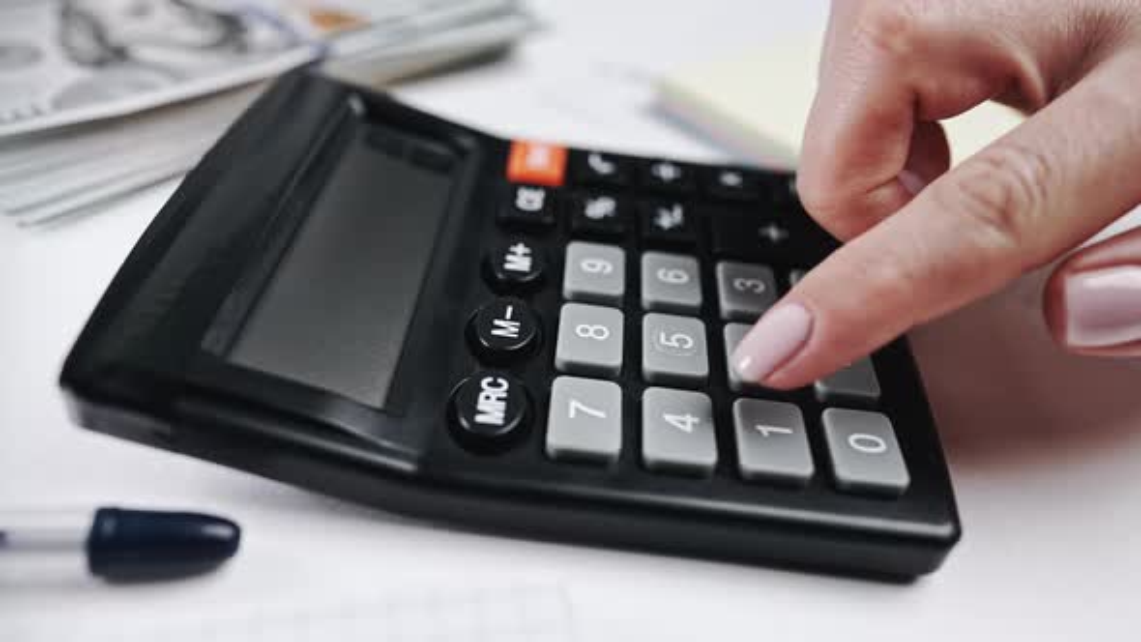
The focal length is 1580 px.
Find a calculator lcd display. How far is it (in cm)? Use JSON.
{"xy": [351, 277], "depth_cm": 23.8}
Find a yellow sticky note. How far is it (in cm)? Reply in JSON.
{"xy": [782, 103], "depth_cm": 32.9}
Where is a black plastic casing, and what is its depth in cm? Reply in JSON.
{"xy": [410, 441], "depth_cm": 21.2}
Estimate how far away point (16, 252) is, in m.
0.260
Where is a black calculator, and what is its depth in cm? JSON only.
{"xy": [503, 341], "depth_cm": 22.9}
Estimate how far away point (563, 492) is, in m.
0.210
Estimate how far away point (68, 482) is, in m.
0.215
